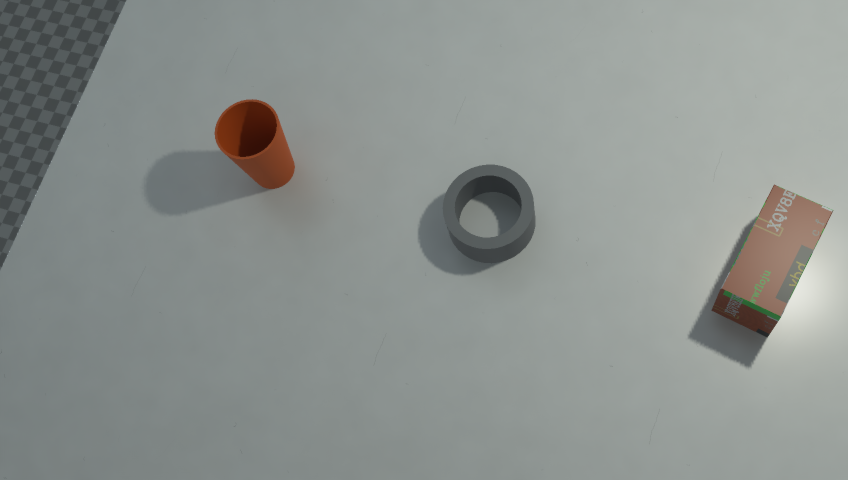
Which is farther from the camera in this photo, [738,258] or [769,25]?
[769,25]

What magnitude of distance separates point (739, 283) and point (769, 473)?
200 millimetres

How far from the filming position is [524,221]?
1127mm

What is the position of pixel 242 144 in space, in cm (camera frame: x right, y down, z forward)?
(-21.8, -11.5, 121.3)

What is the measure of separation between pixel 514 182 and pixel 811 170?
1.115ft

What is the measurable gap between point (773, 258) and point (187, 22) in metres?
0.81

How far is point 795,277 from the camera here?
1.03 m

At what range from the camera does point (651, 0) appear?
1.26 metres

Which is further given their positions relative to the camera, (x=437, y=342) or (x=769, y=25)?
(x=769, y=25)

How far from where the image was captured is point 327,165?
1241mm

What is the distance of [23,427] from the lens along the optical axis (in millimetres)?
1177

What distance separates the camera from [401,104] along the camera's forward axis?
1.26 meters

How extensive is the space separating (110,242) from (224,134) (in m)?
0.21

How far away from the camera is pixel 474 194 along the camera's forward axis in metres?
1.19

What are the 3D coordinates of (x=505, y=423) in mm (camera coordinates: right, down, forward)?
(89, 200, 1099)

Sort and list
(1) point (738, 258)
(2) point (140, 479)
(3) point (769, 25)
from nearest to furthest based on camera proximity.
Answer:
(1) point (738, 258), (2) point (140, 479), (3) point (769, 25)

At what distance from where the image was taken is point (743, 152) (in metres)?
1.17

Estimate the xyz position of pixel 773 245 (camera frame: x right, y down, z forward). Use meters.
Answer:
(0.362, 0.006, 1.045)

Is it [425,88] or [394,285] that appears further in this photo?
[425,88]

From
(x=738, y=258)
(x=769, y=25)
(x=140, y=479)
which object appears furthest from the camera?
(x=769, y=25)

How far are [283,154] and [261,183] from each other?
6.2 cm

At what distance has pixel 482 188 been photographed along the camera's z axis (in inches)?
46.67

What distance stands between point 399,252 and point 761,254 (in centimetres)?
40.5
